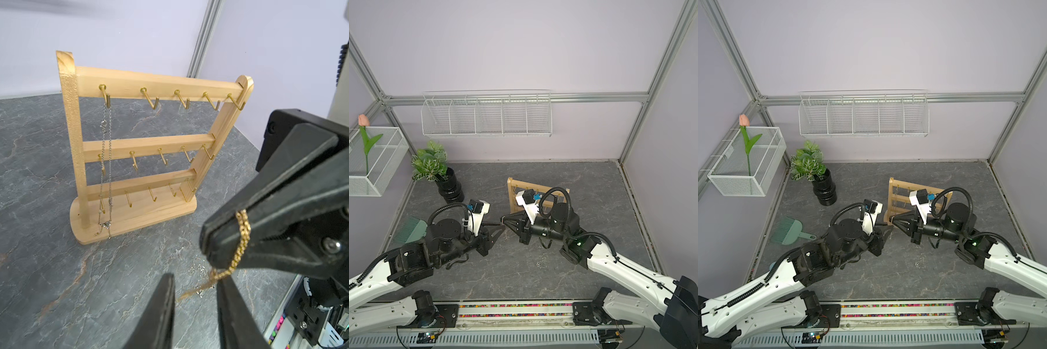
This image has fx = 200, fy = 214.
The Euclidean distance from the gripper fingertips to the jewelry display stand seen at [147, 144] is 0.211 m.
